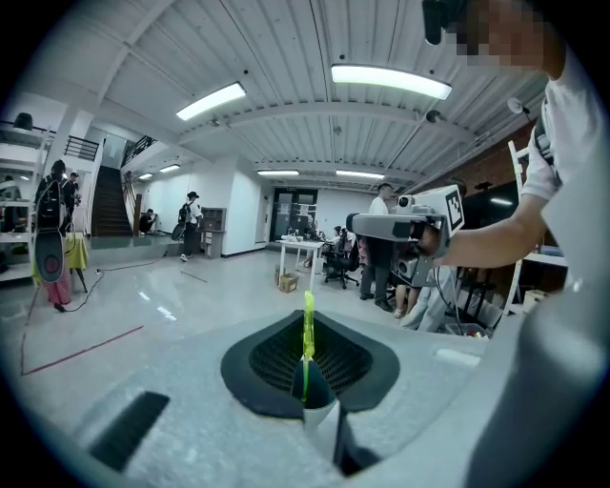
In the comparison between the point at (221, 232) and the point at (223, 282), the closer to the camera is the point at (223, 282).
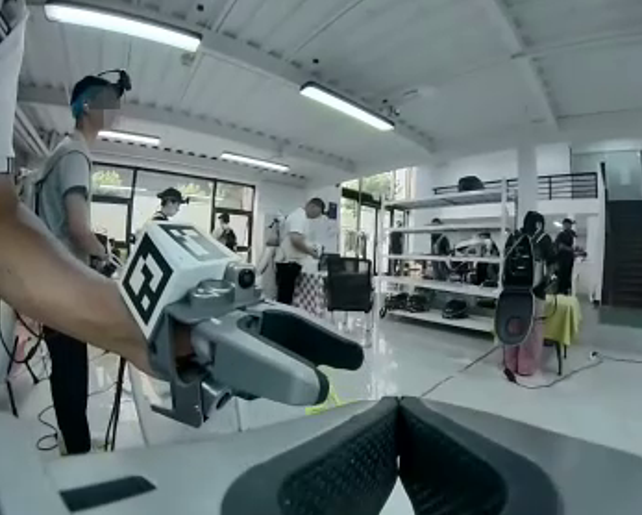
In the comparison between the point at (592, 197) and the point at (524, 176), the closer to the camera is the point at (524, 176).
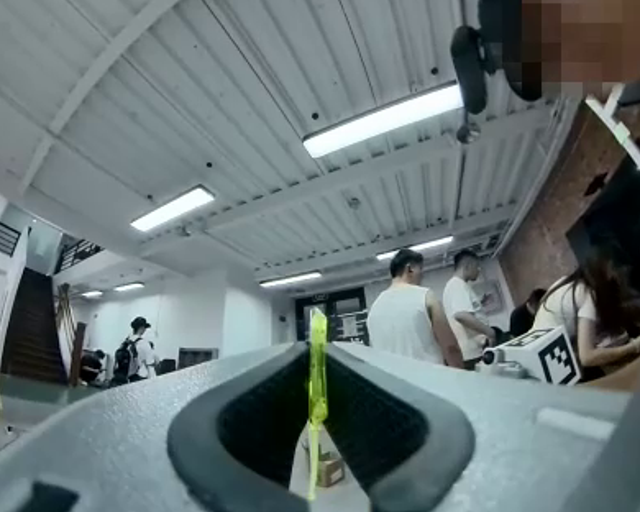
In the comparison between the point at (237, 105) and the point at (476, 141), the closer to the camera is the point at (237, 105).
